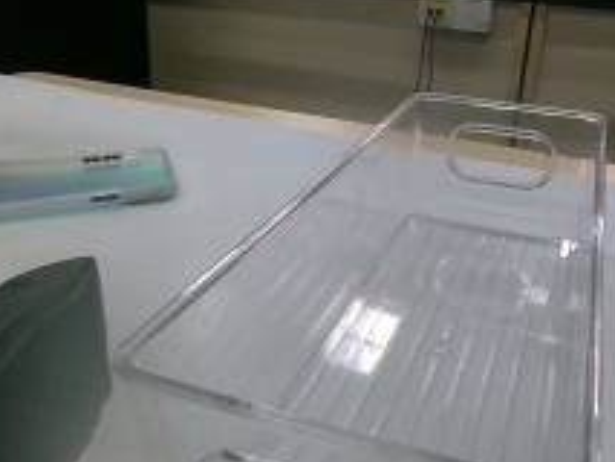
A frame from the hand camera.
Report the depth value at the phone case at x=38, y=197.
0.382m.

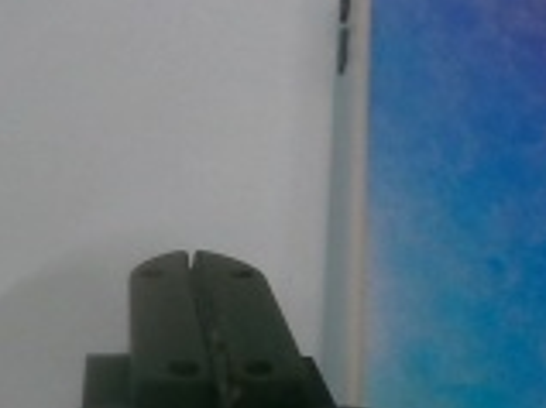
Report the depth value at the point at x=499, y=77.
0.159m.

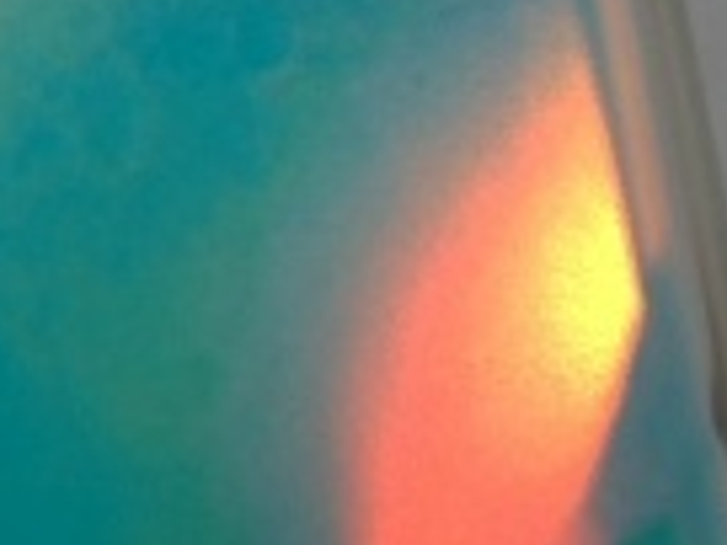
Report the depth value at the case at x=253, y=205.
0.087m.

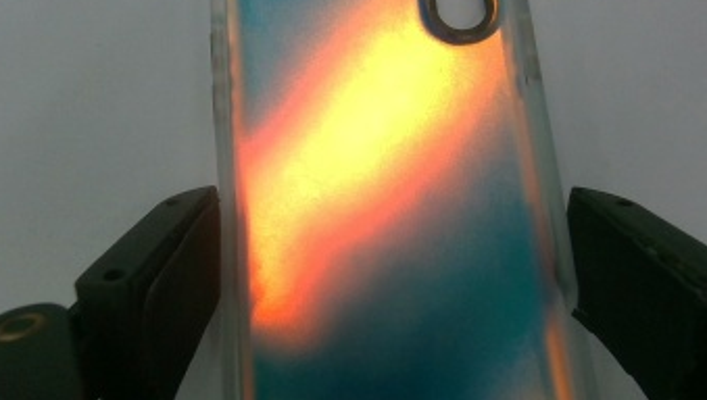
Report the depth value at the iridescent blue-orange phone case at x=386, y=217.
0.088m.

